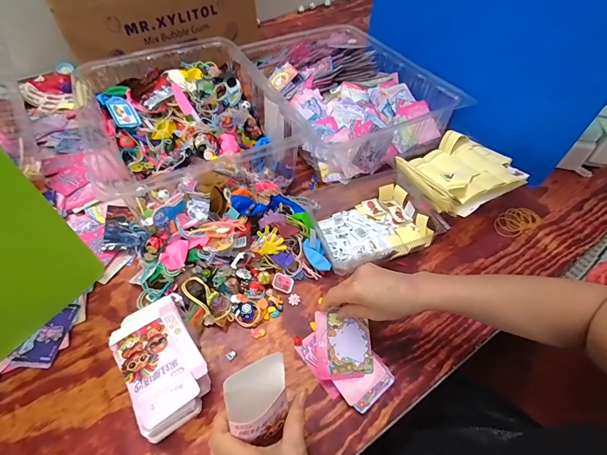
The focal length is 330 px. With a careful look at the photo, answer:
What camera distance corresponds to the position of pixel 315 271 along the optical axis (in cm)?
54.3

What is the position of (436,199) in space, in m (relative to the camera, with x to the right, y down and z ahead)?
(0.219, -0.046, 0.548)

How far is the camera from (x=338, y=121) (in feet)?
2.292

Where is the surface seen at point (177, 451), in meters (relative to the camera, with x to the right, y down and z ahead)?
(-0.151, 0.268, 0.398)

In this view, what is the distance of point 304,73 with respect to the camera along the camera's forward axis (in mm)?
779

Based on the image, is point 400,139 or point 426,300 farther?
point 400,139

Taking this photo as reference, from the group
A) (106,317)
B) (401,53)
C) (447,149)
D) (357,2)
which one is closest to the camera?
(106,317)

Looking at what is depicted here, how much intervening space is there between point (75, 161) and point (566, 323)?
2.768 feet

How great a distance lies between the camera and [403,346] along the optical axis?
47.9cm

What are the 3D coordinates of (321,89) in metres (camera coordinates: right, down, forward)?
(0.040, -0.309, 0.741)

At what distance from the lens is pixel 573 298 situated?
353 mm

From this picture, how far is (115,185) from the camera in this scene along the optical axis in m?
0.632

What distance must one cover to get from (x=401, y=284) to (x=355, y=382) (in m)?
0.147

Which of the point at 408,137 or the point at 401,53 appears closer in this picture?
the point at 408,137

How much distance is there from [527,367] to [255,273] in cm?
54.6

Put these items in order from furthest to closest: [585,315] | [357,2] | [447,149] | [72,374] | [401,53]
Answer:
[357,2], [401,53], [447,149], [72,374], [585,315]

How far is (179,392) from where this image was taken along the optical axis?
0.388m

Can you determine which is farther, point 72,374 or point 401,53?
point 401,53

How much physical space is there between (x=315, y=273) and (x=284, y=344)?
4.64 inches

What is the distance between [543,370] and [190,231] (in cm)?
68.2

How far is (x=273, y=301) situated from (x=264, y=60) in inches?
23.55

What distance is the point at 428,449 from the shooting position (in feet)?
1.355

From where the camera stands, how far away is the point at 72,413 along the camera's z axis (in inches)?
16.66
